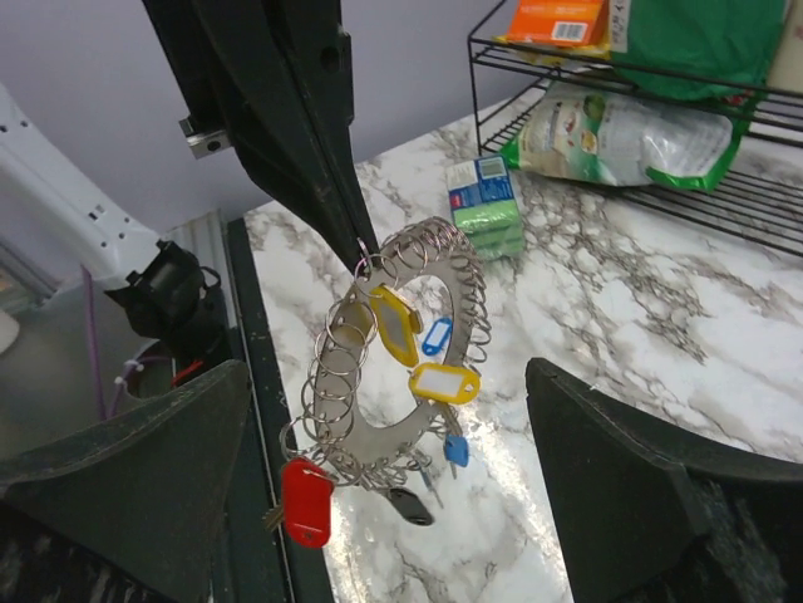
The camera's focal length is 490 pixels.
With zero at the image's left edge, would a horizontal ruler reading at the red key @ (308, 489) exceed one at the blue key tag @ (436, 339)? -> no
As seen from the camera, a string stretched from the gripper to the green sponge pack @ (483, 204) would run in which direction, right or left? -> right
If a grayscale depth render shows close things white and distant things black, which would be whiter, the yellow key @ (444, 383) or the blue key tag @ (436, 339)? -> the yellow key
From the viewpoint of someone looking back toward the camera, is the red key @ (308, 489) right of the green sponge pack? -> yes
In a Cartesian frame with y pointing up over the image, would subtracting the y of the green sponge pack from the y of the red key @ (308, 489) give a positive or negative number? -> negative
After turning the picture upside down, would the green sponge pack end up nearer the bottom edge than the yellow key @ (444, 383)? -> yes
